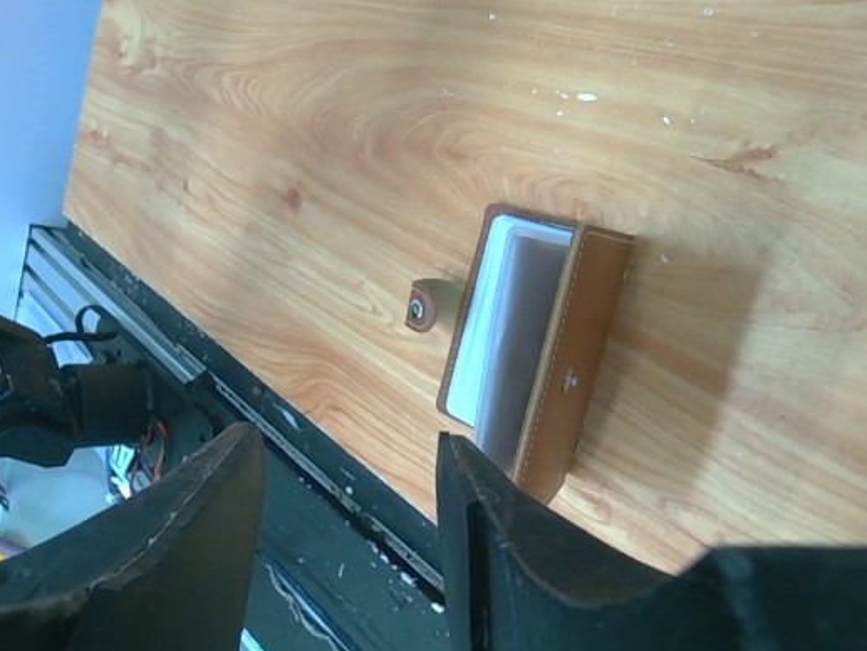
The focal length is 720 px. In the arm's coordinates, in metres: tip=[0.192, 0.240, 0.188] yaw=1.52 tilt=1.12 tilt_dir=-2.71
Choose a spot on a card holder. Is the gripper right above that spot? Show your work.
Card holder: pixel (503, 383)
Going straight down, the gripper lands at: (687, 414)
Error right in the image: about -0.075 m
Error up in the image: about 0.013 m
Image right, in the arm's axes = (cos(yaw), sin(yaw)) = (cos(1.52), sin(1.52)) = (0.051, 0.999)
Image up, in the arm's axes = (-sin(yaw), cos(yaw)) = (-0.999, 0.051)
Move = error right * image right + error up * image up = -0.075 * (0.051, 0.999) + 0.013 * (-0.999, 0.051) = (-0.017, -0.074) m
Goal = tip + move = (0.192, 0.240) + (-0.017, -0.074) = (0.175, 0.166) m
Length of the move = sqrt((-0.017)^2 + (-0.074)^2) = 0.076 m
Lined up (within 0.02 m)? 0.076 >= 0.02, so no
